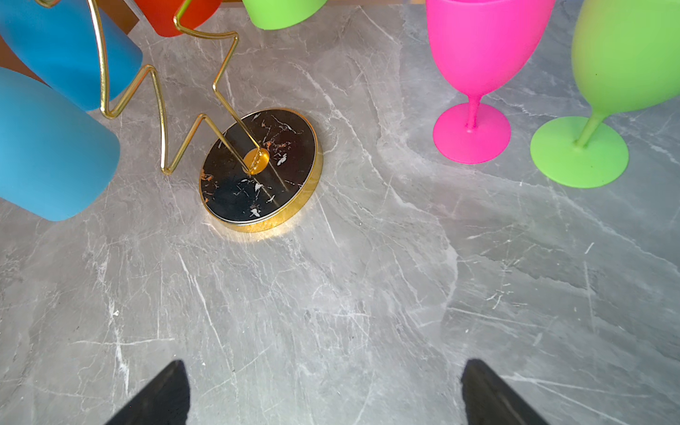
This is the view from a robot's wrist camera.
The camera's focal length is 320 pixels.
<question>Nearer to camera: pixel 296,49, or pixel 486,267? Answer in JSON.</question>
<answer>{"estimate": "pixel 486,267"}</answer>
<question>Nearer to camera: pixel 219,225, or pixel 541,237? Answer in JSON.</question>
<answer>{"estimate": "pixel 541,237"}</answer>
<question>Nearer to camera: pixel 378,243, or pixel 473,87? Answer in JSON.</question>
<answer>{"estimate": "pixel 473,87"}</answer>
